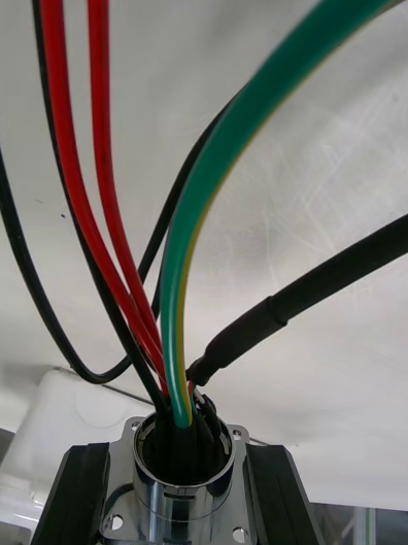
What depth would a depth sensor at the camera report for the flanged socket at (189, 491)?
8.9 cm.
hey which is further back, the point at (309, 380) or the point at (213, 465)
The point at (309, 380).
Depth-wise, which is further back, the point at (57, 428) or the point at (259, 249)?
The point at (57, 428).
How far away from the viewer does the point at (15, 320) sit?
30.5 cm.
